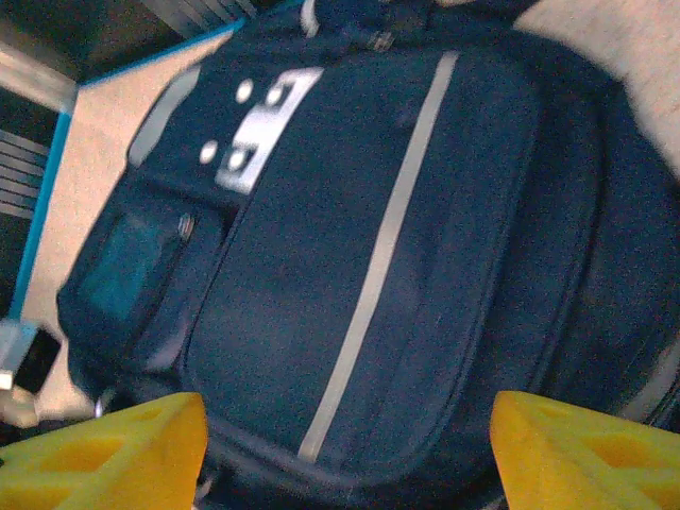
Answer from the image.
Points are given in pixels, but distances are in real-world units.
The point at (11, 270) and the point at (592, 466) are 82.1 centimetres apart.
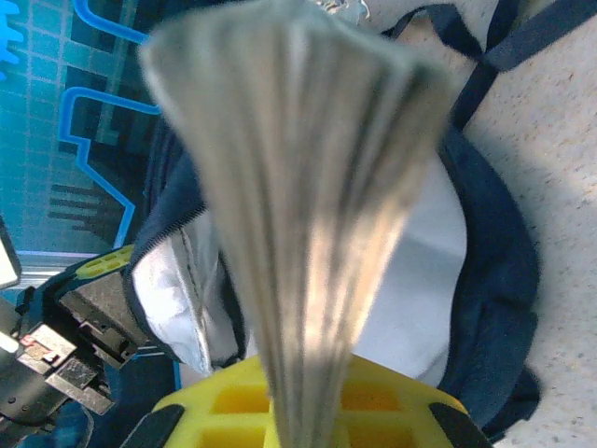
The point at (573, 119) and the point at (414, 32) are 18.9 centimetres apart.
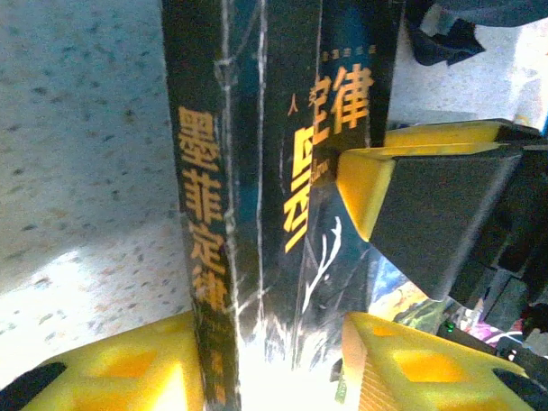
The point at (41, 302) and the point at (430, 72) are 23.6 centimetres apart.
